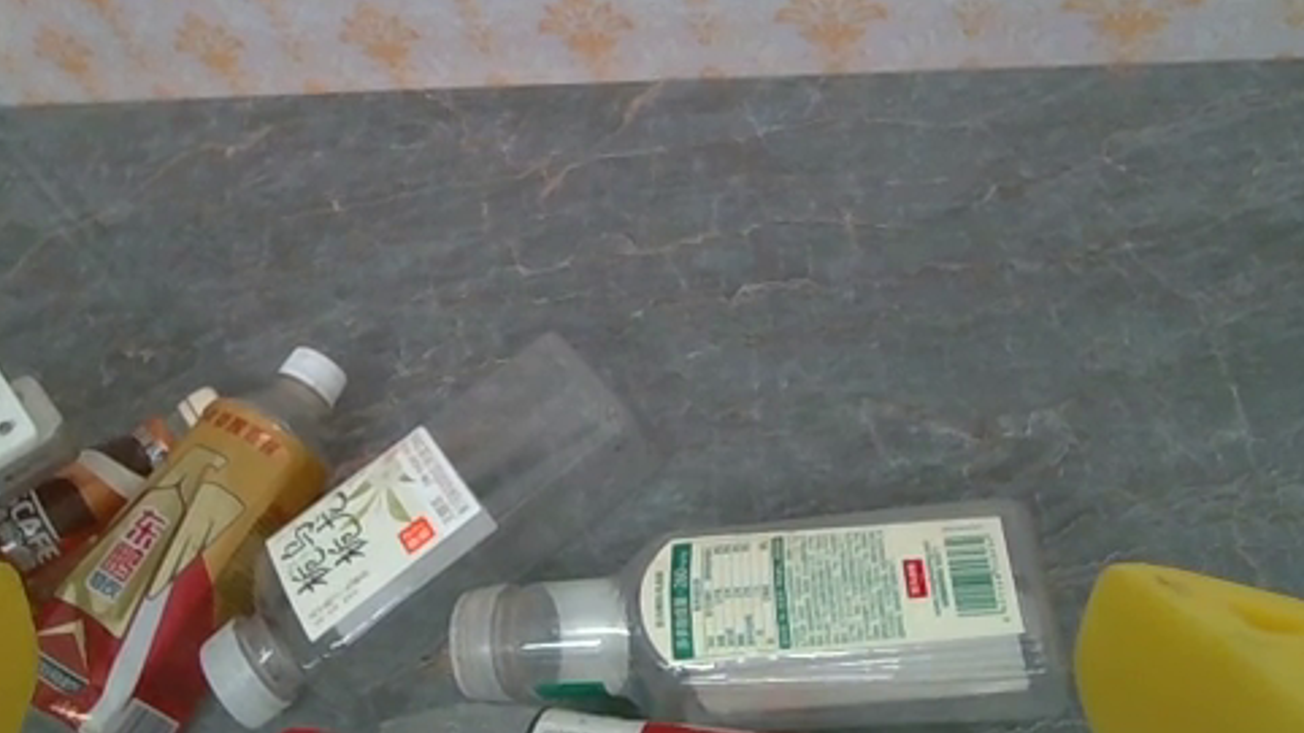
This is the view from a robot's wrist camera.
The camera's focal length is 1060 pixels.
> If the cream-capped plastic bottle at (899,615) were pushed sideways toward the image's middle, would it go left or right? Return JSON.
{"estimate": "left"}
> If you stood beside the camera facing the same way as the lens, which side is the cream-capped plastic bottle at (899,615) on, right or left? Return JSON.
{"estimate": "right"}
